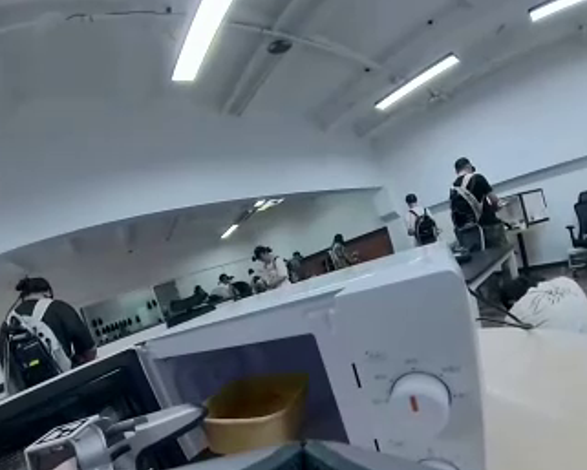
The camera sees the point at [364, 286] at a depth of 17.0 cm.
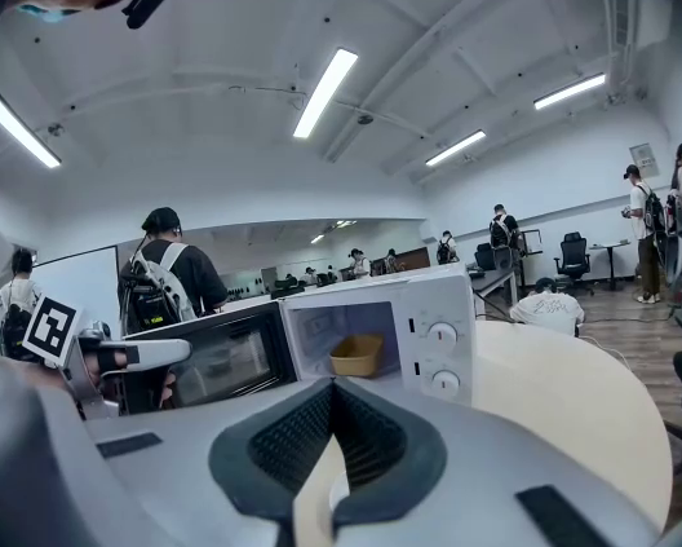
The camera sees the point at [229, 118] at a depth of 214.9 cm.
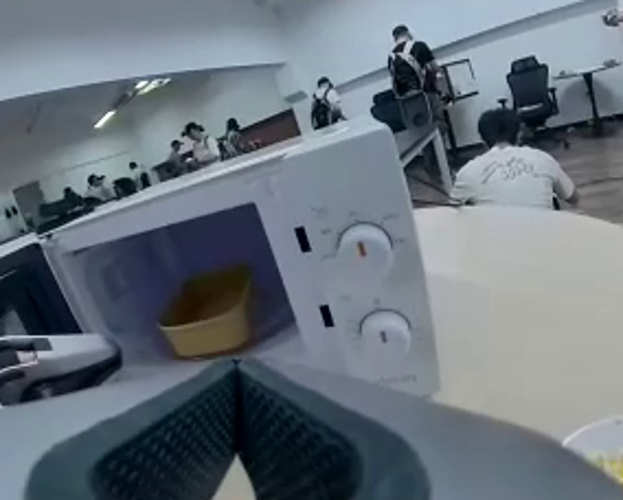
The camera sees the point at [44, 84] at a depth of 198.0 cm.
